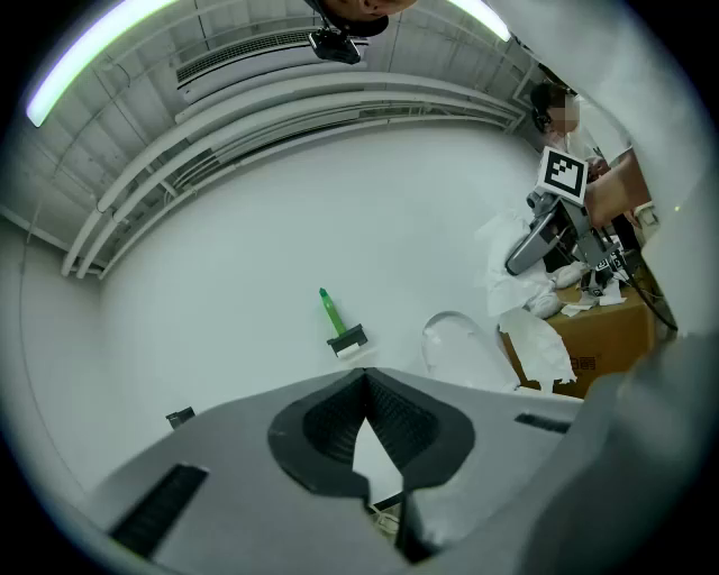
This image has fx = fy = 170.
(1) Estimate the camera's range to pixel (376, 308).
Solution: It's 850 millimeters away.
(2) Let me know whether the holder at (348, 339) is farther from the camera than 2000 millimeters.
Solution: No
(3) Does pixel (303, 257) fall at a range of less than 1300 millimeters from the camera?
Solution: Yes
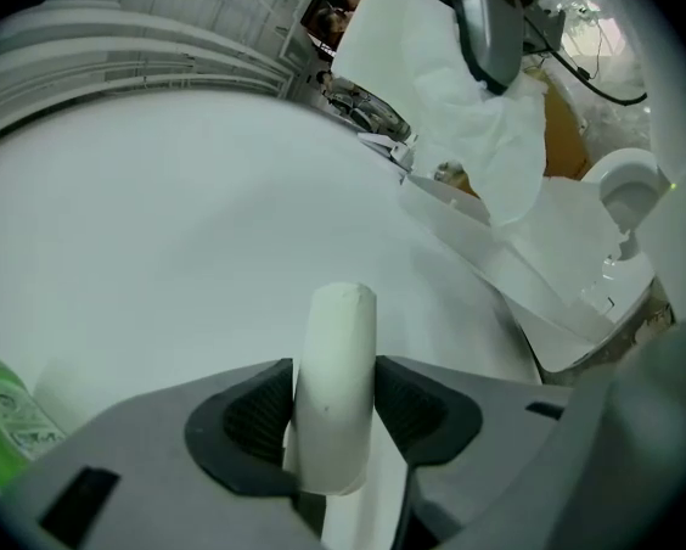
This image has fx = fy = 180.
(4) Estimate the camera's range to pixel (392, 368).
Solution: It's 79 millimeters away.
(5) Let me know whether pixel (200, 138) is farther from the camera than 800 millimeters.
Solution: No
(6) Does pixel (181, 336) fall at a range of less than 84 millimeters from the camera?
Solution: No
